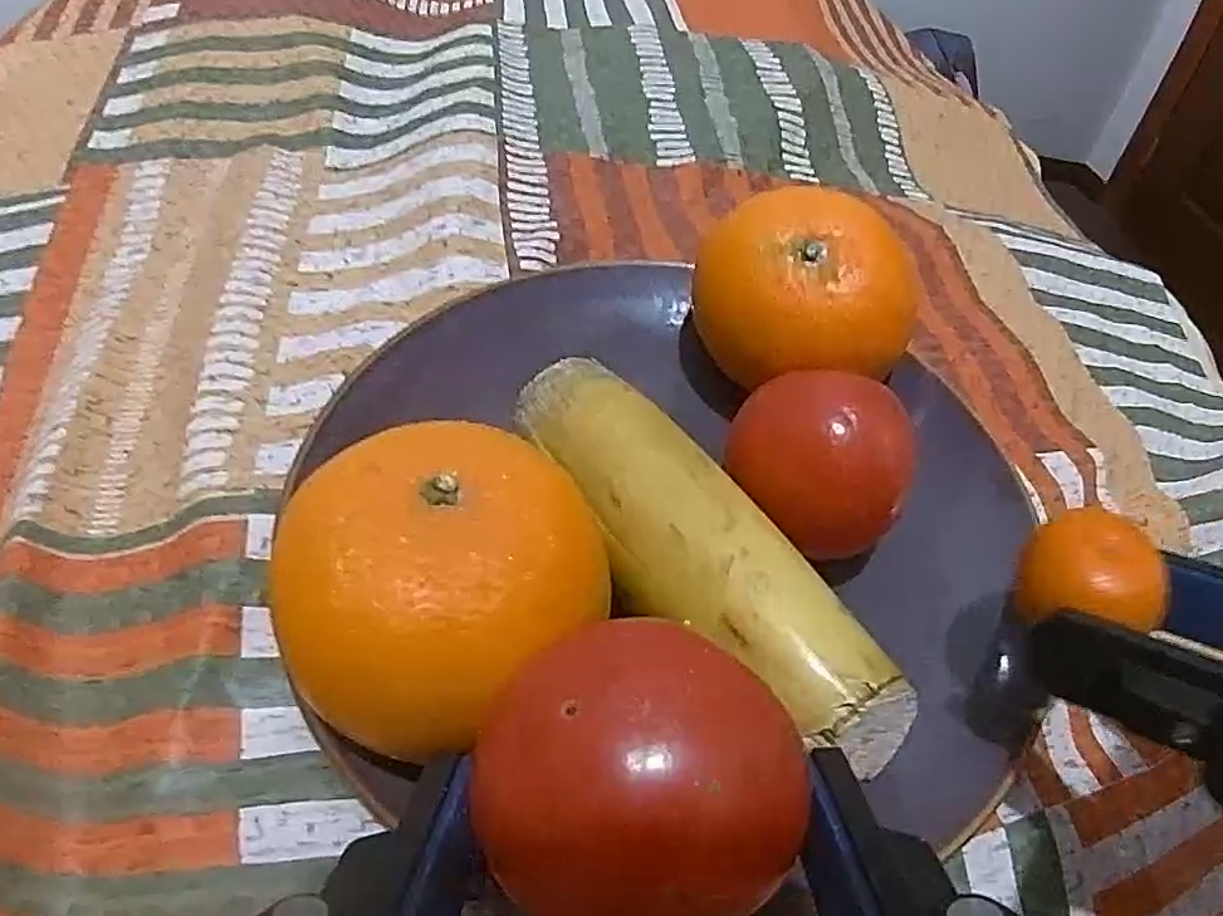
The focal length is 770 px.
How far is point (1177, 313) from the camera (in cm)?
34.0
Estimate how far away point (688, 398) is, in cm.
21.1
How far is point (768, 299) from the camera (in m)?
0.19
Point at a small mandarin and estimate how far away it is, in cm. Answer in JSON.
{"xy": [1094, 566], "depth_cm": 13.5}
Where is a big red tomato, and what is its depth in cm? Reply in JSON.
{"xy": [641, 779], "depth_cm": 9.2}
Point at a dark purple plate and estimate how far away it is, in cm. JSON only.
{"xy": [968, 515], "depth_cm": 19.9}
